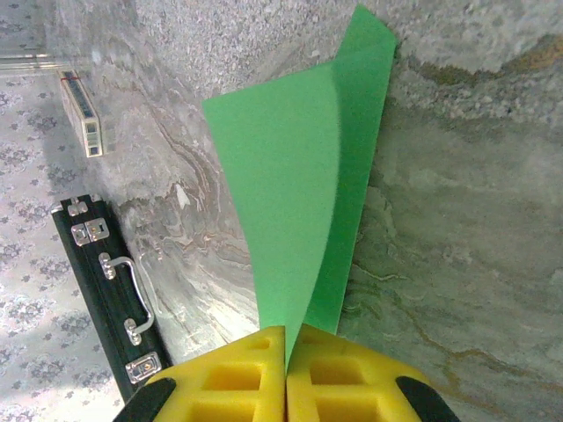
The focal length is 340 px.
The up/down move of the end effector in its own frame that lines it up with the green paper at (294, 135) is 0.044m up.
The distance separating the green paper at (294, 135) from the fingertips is 0.069m.
